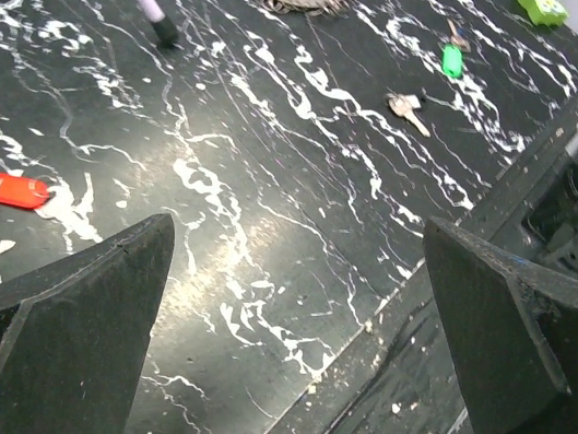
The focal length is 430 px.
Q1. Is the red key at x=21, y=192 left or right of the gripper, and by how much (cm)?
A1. left 20.9 centimeters

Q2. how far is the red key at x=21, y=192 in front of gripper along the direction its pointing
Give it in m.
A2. 0.110 meters

